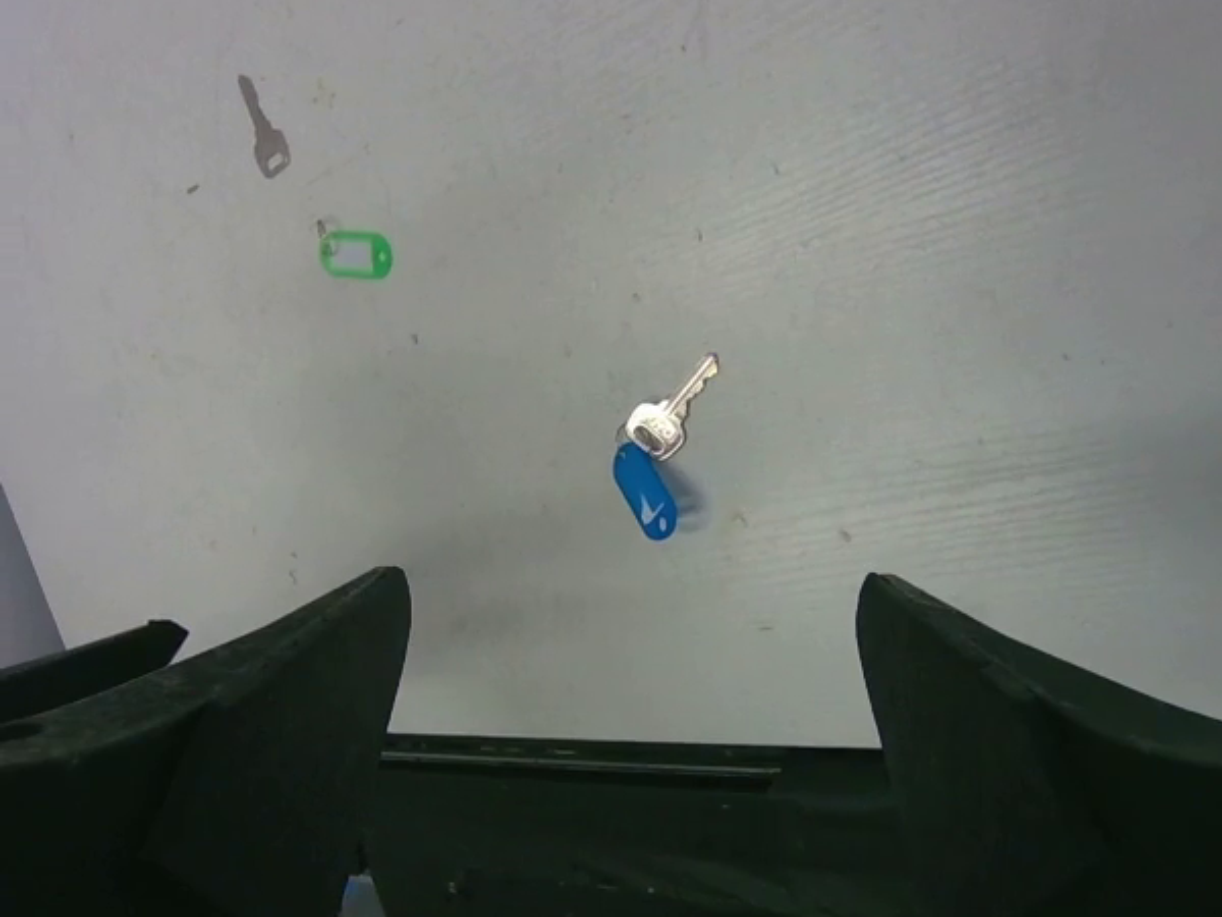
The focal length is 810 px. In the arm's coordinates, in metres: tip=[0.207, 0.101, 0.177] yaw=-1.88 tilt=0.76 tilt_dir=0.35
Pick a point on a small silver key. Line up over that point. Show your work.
Small silver key: at (654, 426)
Going straight down, the gripper lands at: (881, 412)
Error right in the image ≈ -0.096 m
Error up in the image ≈ -0.017 m
Image right, in the arm's axes = (cos(yaw), sin(yaw)) = (cos(-1.88), sin(-1.88)) = (-0.304, -0.953)
Image up, in the arm's axes = (-sin(yaw), cos(yaw)) = (0.953, -0.304)
Move = error right × image right + error up × image up = -0.096 × (-0.304, -0.953) + (-0.017) × (0.953, -0.304) = (0.013, 0.097) m
Goal = tip + move = (0.207, 0.101) + (0.013, 0.097) = (0.220, 0.198) m
Distance to move = √(0.013² + 0.097²) = 0.098 m
Lined up before the move (within 0.02 m)? 0.098 ≥ 0.02, so no
